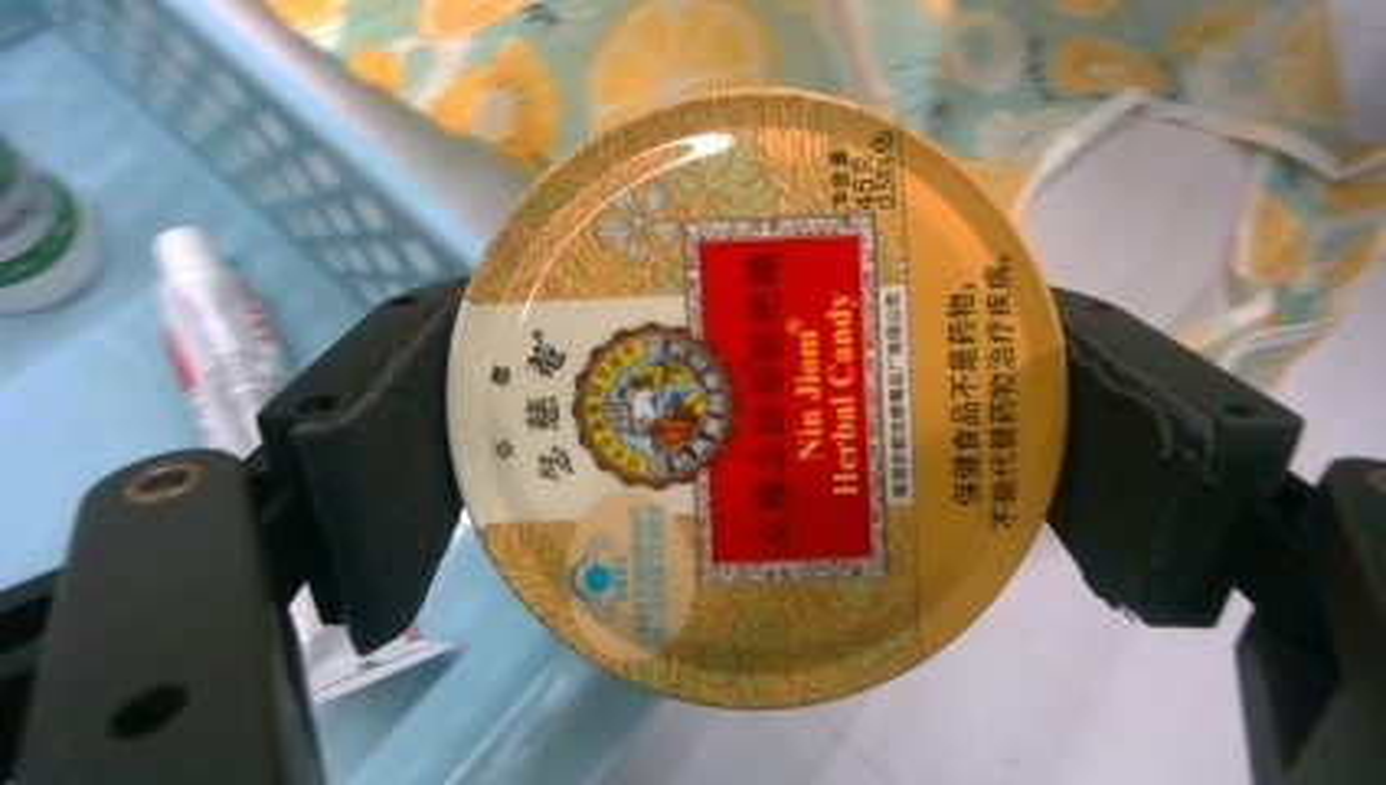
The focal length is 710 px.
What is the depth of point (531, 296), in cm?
7.3
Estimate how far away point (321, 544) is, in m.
0.067
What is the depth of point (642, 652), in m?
0.073
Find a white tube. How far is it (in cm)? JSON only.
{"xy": [214, 309], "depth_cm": 17.9}
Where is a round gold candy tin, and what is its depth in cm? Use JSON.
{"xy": [760, 394], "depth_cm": 7.2}
